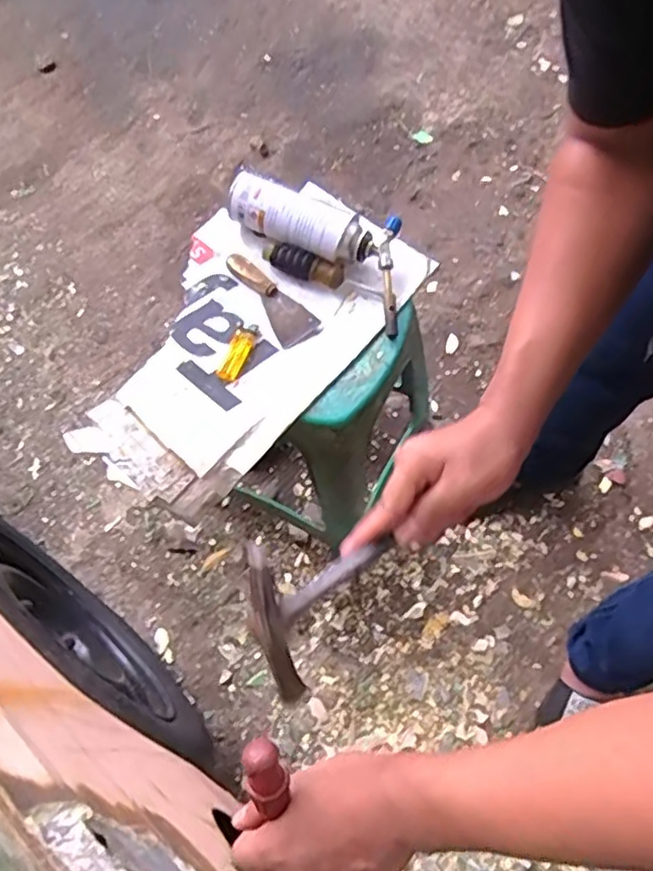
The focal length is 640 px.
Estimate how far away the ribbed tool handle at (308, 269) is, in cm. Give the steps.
Edges: (262, 250), (343, 281)
Actual span parallel to the image plane ≈ 11.1 cm
Apparent span = √((343 - 262)² + (281 - 250)²) = 87 px
Distance = focal length × actual span / apparent span = 640 × 11.1 / 87 = 81.7 cm
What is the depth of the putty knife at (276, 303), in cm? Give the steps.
Edges: (236, 253), (298, 343)
Actual span parallel to the image plane ≈ 14.0 cm
Apparent span = √((298 - 236)² + (343 - 253)²) = 109 px
Distance = focal length × actual span / apparent span = 640 × 14.0 / 109 = 82.2 cm
